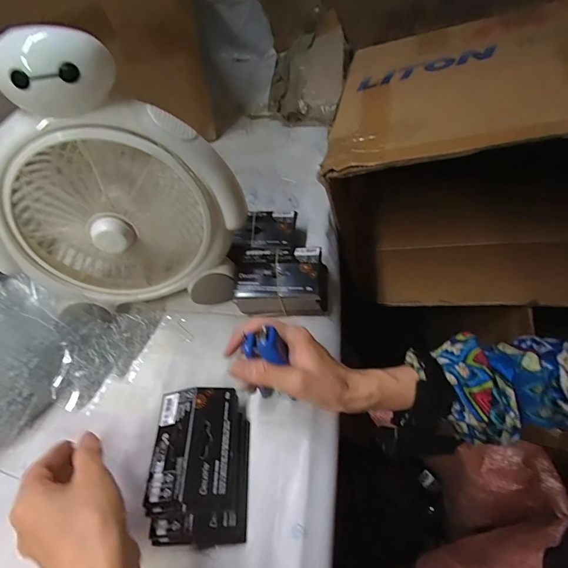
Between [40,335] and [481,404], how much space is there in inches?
17.40

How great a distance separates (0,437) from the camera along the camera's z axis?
34.1 centimetres

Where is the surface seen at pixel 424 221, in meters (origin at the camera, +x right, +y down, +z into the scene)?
(0.288, -0.128, 0.720)

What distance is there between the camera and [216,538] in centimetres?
29.3

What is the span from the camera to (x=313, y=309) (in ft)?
1.382

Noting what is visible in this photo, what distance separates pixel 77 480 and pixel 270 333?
0.570ft

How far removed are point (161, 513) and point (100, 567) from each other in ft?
0.334

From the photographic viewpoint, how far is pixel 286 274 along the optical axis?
0.416 meters

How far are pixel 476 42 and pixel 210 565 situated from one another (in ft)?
2.639

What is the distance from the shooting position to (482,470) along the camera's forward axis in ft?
1.404

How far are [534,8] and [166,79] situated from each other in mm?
604

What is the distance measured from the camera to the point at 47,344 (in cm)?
37.6

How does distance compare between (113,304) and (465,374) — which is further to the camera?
(113,304)

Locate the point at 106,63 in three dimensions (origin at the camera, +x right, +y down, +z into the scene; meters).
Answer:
(-0.148, -0.183, 0.292)

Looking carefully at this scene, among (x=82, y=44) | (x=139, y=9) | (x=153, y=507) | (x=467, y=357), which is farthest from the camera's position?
(x=139, y=9)

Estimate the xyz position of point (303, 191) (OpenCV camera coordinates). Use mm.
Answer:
(33, -155, 591)

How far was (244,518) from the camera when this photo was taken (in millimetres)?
303

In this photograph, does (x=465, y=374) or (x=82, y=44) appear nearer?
(x=82, y=44)

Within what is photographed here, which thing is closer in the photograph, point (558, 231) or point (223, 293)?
point (223, 293)

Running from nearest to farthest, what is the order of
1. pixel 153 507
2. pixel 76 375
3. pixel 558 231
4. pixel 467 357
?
pixel 153 507 → pixel 467 357 → pixel 76 375 → pixel 558 231

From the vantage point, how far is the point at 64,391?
0.374 meters

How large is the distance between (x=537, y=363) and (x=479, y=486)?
0.202m

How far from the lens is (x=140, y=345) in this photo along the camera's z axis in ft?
1.367
